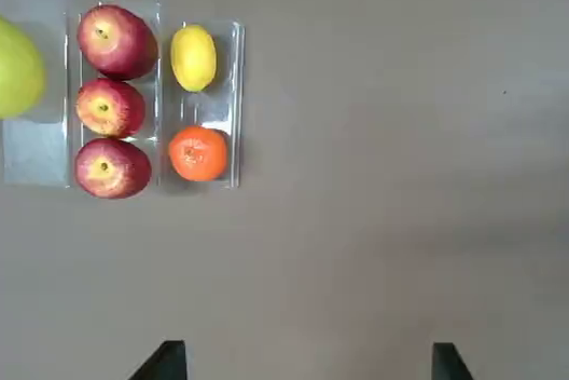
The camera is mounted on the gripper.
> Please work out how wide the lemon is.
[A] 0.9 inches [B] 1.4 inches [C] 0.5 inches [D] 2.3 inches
[D]
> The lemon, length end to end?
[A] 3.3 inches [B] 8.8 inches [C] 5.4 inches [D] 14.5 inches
[A]
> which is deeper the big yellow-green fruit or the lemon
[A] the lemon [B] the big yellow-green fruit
[A]
